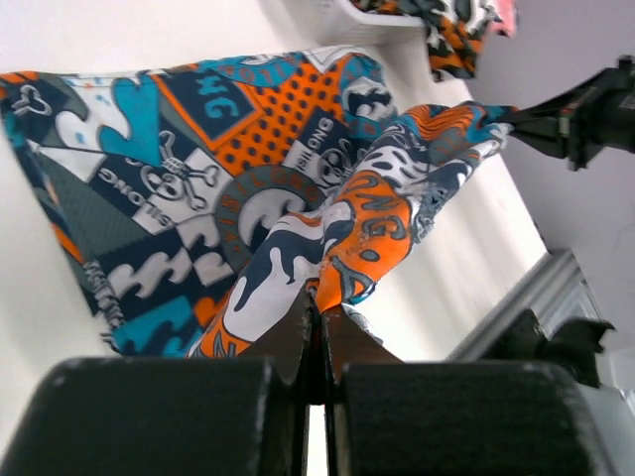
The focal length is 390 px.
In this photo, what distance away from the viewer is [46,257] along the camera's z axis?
342 mm

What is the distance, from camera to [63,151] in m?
0.36

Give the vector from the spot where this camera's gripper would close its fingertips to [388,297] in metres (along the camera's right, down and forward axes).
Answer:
(0.087, 0.078, 0.378)

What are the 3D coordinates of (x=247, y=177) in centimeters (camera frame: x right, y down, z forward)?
(-9.0, -5.7, 46.3)

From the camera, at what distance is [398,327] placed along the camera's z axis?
1.720ft

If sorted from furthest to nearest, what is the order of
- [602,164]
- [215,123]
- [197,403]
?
[602,164] → [215,123] → [197,403]

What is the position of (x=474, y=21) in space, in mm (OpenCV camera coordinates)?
(206, -279, 548)

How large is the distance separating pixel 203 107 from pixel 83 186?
0.515 feet

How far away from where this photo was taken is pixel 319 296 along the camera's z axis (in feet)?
0.41

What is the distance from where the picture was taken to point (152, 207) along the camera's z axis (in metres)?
0.40

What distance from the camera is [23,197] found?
0.34 metres

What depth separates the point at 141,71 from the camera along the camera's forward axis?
421mm

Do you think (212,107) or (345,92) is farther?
(345,92)

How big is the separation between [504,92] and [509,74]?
0.104ft

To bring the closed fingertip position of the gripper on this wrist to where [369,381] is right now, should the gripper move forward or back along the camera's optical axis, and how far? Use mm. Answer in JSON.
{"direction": "back", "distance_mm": 114}

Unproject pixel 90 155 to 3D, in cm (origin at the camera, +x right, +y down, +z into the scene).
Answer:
(-22.3, -6.6, 37.4)

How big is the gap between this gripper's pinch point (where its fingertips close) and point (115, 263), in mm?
293

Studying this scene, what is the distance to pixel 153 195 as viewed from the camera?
1.308ft

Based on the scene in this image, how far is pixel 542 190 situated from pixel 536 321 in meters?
0.26

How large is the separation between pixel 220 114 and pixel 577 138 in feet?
1.27

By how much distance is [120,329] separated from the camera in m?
0.35

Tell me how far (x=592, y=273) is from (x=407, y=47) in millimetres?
560

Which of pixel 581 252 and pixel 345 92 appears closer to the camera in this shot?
pixel 345 92

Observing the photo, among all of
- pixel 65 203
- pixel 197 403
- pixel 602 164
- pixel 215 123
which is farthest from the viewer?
pixel 602 164

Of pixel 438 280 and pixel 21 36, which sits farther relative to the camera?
pixel 438 280

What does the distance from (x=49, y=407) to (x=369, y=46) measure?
0.66 meters

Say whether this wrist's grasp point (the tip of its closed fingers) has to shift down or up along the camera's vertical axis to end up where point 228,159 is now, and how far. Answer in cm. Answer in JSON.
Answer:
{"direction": "up", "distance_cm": 9.5}
